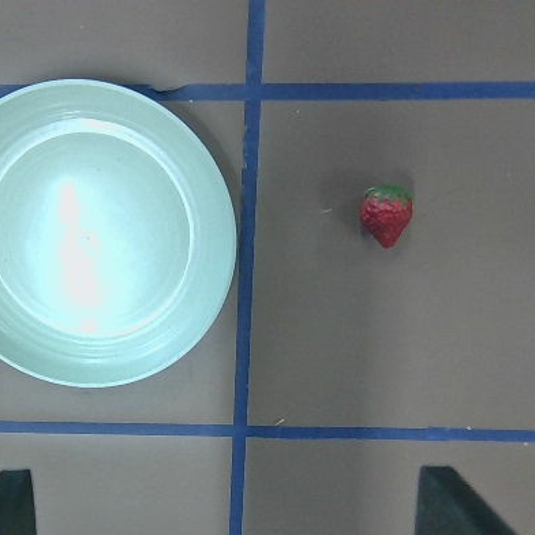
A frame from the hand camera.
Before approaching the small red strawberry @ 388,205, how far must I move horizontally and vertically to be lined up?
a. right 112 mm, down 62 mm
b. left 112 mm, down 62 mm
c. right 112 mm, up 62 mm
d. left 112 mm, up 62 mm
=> c. right 112 mm, up 62 mm
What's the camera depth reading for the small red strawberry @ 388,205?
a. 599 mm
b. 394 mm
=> b. 394 mm
